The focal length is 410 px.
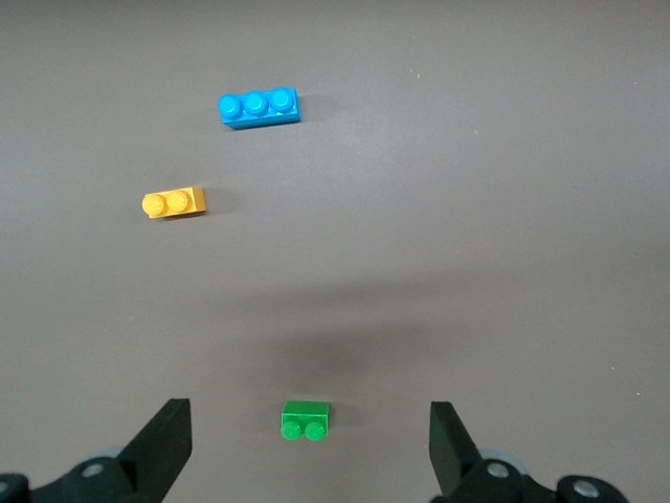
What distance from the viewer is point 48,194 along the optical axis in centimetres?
54.9

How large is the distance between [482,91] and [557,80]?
9.6 centimetres

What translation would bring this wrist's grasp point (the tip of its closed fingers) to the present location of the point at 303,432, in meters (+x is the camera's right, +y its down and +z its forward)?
(-0.037, 0.173, 0.375)

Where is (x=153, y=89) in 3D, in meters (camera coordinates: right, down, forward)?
(-0.242, -0.218, 0.527)

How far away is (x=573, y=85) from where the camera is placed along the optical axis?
513mm

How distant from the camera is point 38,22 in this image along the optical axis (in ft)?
1.704

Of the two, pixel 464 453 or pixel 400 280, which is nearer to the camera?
pixel 464 453

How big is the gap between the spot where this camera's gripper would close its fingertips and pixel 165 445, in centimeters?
5.7

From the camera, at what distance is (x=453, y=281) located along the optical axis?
0.550 meters

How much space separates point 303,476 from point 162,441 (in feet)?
1.772

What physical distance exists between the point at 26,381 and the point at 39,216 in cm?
24.4

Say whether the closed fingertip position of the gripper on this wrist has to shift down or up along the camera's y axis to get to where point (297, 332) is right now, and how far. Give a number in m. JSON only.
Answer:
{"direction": "down", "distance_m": 0.044}

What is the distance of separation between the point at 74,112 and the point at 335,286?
41.7cm

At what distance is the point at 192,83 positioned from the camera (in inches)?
20.68

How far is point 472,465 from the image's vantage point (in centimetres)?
11.3

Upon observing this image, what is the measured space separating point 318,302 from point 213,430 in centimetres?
24.8

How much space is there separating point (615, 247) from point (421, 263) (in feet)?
0.852

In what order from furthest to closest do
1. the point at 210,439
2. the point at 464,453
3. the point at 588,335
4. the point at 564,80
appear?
the point at 210,439 → the point at 588,335 → the point at 564,80 → the point at 464,453

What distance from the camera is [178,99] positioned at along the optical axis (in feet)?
1.733

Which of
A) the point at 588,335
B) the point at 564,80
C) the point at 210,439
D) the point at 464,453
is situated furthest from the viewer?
the point at 210,439

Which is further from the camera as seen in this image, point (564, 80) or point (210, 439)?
point (210, 439)

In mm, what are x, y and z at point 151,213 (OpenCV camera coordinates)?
(-233, -53, 503)

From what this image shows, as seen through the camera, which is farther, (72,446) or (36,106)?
(72,446)

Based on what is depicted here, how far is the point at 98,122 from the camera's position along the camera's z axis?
53.5 cm

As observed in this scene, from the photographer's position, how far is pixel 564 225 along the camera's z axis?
0.537 meters

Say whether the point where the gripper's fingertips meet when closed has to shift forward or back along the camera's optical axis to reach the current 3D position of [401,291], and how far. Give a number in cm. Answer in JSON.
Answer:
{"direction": "forward", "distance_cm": 39.0}

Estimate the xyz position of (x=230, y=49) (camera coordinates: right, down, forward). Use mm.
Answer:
(-138, -265, 518)
